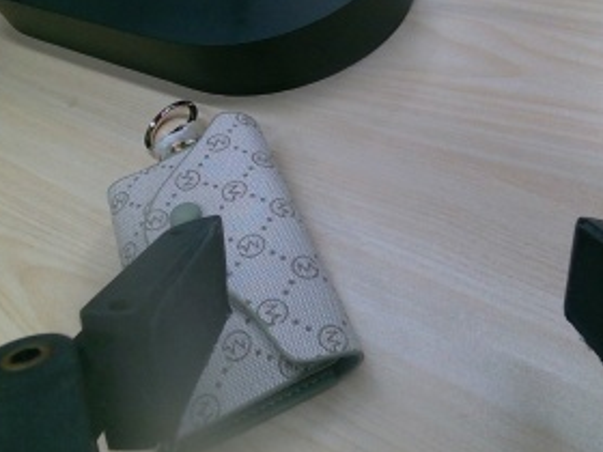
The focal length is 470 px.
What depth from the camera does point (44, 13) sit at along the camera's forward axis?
0.262m

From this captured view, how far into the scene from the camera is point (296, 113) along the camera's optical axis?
0.209 metres

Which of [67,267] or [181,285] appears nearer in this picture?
[181,285]

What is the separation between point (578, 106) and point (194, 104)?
170mm

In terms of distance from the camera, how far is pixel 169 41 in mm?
212

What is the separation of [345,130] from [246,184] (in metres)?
0.057

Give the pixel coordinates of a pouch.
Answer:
(244,278)

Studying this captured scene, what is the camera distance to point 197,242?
0.294ft

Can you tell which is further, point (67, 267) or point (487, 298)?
point (67, 267)

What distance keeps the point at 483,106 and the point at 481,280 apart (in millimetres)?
78

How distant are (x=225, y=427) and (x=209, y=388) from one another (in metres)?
0.021

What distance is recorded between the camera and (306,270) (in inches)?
5.57

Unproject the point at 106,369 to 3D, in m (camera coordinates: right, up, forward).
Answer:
(-0.027, -0.020, 0.069)

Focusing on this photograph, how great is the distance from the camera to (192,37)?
10.16 inches

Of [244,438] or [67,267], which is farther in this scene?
[67,267]

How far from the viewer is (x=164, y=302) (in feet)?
0.238

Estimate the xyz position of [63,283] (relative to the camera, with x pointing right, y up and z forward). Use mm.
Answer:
(-92, -22, 194)

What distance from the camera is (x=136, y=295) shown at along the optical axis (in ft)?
0.236
